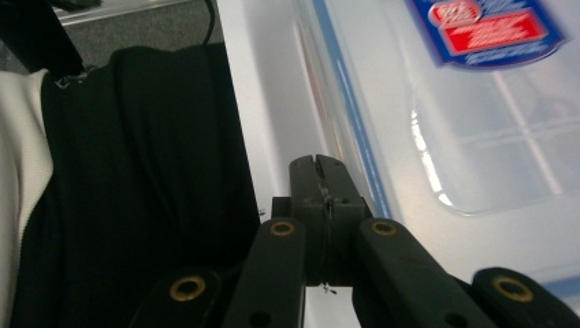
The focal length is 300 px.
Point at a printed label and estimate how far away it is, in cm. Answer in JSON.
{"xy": [489, 33], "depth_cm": 19.2}
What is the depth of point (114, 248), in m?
0.24
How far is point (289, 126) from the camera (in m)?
0.18
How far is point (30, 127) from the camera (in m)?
0.25
